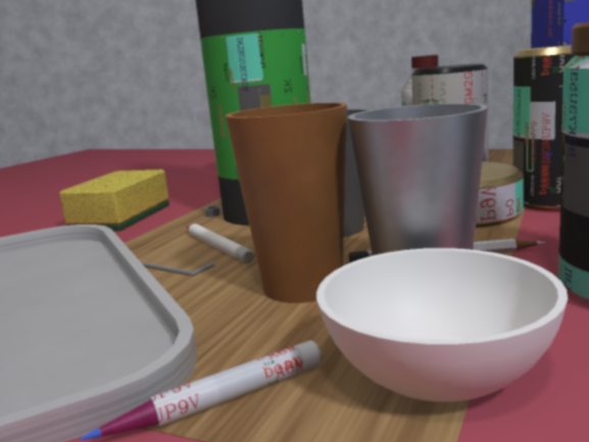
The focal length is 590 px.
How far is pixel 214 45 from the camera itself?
0.461m

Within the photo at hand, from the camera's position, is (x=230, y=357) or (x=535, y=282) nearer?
(x=535, y=282)

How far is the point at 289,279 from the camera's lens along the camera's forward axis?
324mm

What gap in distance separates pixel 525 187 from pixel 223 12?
10.69 inches

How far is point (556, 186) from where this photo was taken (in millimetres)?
442

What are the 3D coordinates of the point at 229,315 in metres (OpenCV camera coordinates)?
(-0.036, 0.052, 0.320)

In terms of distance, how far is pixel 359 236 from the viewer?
17.20 inches

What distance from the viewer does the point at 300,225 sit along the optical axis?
0.311 meters

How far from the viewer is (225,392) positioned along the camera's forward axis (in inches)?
9.20

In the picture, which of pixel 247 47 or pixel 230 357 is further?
pixel 247 47

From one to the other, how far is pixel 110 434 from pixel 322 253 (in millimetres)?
146

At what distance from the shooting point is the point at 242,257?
0.396 meters

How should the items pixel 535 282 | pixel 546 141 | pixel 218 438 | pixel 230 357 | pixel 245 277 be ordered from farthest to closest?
pixel 546 141 → pixel 245 277 → pixel 230 357 → pixel 535 282 → pixel 218 438

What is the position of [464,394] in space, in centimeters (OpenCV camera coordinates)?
(6.0, 6.1, 20.7)

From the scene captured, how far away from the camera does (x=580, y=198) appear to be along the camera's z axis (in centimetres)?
28.1

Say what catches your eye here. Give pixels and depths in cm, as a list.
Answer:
- cup (420, 174): 27.9 cm
- pen (222, 243): 42.4 cm
- sponge (115, 199): 51.0 cm

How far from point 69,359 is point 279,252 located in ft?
0.385

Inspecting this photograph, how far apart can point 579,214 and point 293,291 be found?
0.151 metres
